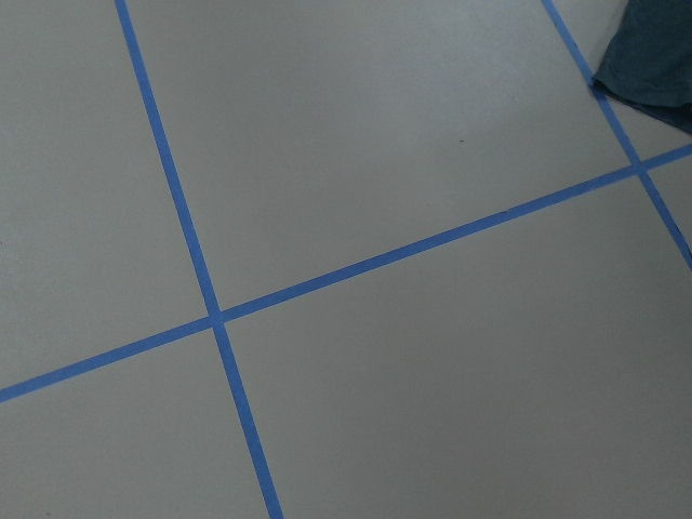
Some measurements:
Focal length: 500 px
From the viewpoint of this photo, the spot at pixel x=668, y=401 is 41 centimetres away.
The distance between the camera and the spot at pixel x=39, y=161 comes out to 45 centimetres.
From the spot at pixel x=14, y=296 to the spot at pixel x=668, y=401 it is 55 centimetres.
The spot at pixel x=124, y=474 lies at a distance from the spot at pixel x=9, y=435 of about 10 centimetres.
The distance between the camera and the spot at pixel x=665, y=40 comes out to 49 centimetres.
The segment joining the spot at pixel x=39, y=161 and the spot at pixel x=674, y=201 has a length of 57 centimetres.
The spot at pixel x=14, y=296 lies at roughly 42 centimetres from the camera.
Of the pair the spot at pixel x=674, y=201 and the spot at pixel x=124, y=474, the one farther out is the spot at pixel x=674, y=201.
